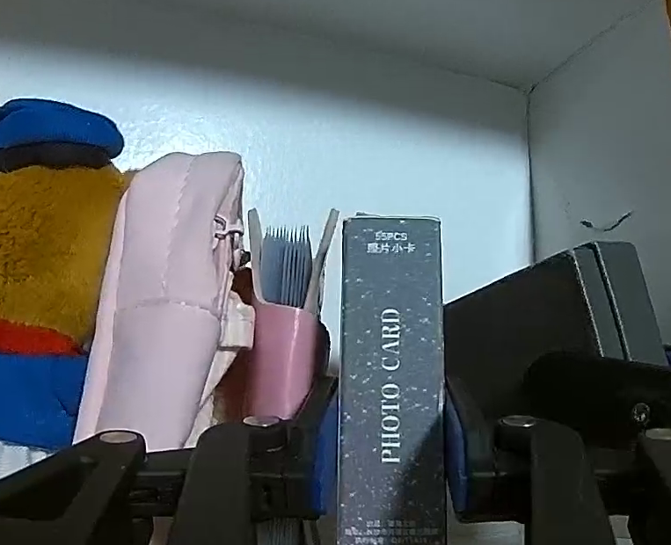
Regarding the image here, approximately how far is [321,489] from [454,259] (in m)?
0.16

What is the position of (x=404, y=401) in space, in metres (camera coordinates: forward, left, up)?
(0.127, -0.013, -0.026)

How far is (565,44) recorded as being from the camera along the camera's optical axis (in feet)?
0.81

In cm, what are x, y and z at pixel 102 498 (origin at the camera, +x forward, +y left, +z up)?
(7.8, 3.1, -3.0)

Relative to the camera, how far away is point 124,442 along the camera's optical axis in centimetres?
9.5

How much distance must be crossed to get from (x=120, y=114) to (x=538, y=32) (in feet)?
0.54

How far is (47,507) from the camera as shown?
81mm

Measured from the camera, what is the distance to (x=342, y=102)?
0.25 metres

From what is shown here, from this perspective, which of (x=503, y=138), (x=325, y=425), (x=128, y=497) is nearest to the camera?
(x=128, y=497)

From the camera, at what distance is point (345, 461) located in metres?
0.12

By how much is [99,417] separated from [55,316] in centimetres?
3.3

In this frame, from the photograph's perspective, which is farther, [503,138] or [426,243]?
[503,138]

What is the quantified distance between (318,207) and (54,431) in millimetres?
124

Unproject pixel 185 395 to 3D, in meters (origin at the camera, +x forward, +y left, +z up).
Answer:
(0.141, 0.033, -0.027)

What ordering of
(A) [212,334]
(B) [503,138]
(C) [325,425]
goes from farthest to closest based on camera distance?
(B) [503,138]
(A) [212,334]
(C) [325,425]

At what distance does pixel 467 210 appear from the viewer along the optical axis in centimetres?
25.8

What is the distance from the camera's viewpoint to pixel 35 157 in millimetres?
162

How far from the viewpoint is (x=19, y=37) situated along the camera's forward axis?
0.21 meters

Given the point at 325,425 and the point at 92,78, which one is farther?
the point at 92,78

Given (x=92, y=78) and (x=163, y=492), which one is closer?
(x=163, y=492)

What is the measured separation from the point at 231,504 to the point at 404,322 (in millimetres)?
64

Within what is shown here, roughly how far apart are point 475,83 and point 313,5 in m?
0.08

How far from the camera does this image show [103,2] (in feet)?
0.73
